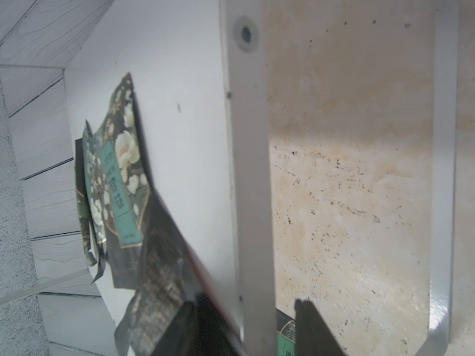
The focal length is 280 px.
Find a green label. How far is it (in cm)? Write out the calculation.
Pixel: (131, 238)
Edges: (106, 142), (132, 244)
Size in pixels = √((132 − 106)² + (244 − 142)²) = 105 px
Actual size ≈ 5.4 cm
Depth = focal length × actual size / size in pixels = 280 × 5.4 / 105 = 14.4 cm
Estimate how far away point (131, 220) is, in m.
0.132
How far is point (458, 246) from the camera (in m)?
0.172
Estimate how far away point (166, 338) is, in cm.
7.5
